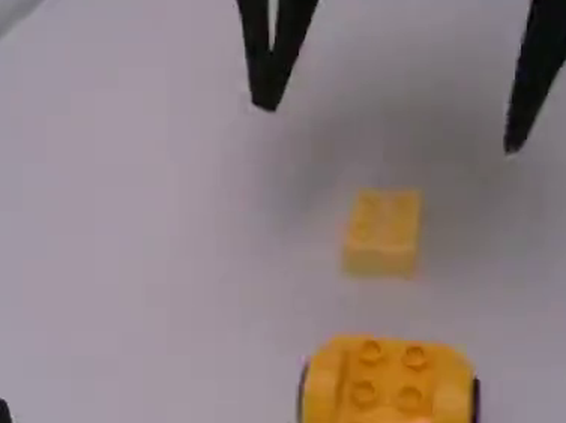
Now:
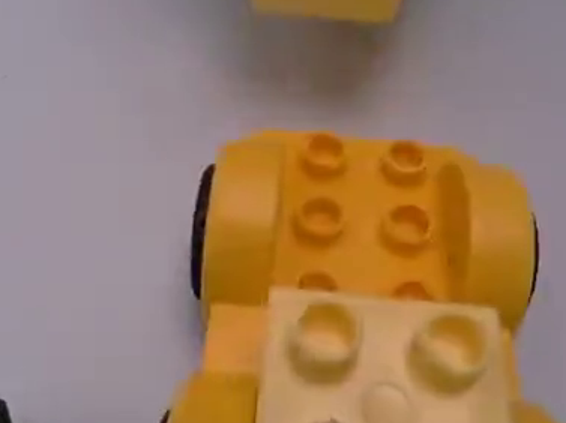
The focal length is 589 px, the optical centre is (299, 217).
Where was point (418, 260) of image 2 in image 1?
[412, 418]
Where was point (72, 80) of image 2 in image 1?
[241, 288]
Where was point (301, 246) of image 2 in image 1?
[351, 407]
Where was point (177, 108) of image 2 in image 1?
[299, 307]
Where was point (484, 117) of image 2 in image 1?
[492, 309]
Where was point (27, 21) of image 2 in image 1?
[217, 248]
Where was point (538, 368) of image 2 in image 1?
out of view
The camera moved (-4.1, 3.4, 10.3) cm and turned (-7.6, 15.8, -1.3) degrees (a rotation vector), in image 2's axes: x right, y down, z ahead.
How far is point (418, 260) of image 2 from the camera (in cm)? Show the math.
Match in image 1: (412, 418)
Lens distortion: small
With the camera's turn undone = (412, 418) rotated by (7.6, -15.8, 1.3) degrees = (243, 332)
Parallax in x = 243 - 418 = -175 px
Pixels from centre = 243 - 299 = -56 px
Depth = (focal length · move right - pixels from centre · move ahead) / parallax = (589 · (-4.1) - (-56) · 10.3) / (-175) = (-2414.9 - (-576.8)) / (-175) = -1838.1 / (-175) = 10.5 cm
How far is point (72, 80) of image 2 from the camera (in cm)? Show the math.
Match in image 1: (241, 288)
Lens distortion: small
With the camera's turn undone = (241, 288) rotated by (7.6, -15.8, 1.3) degrees = (68, 208)
Parallax in y = 208 - 80 = 128 px
Pixels from centre = 208 - 217 = -9 px
Depth = (focal length · move down - pixels from centre · move ahead) / parallax = (589 · 3.4 - (-9) · 10.3) / 128 = (2002.6 - (-92.7)) / 128 = 2095.3 / 128 = 16.4 cm
